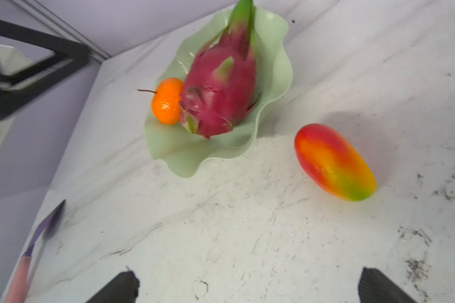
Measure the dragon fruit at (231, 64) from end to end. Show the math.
Actual size ≈ 16.5 cm
Opposite edges: (202, 136), (254, 10)
Apparent size = sqrt((254 - 202)^2 + (136 - 10)^2) = 136 px
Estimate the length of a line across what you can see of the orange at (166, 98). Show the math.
Actual size ≈ 5.4 cm
Opposite edges: (160, 84), (176, 123)
Apparent size = sqrt((176 - 160)^2 + (123 - 84)^2) = 42 px
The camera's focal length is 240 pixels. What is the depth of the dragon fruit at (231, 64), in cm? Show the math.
Depth = focal length * actual size / apparent size = 240 * 16.5 / 136 = 29.1 cm
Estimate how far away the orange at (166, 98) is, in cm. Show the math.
Depth = focal length * actual size / apparent size = 240 * 5.4 / 42 = 30.9 cm
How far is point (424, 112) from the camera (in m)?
0.219
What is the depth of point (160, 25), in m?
0.593
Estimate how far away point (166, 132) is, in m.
0.339
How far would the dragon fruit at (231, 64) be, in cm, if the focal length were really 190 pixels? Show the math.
Depth = focal length * actual size / apparent size = 190 * 16.5 / 136 = 23.1 cm
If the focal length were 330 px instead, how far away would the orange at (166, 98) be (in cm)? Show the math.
Depth = focal length * actual size / apparent size = 330 * 5.4 / 42 = 42.4 cm
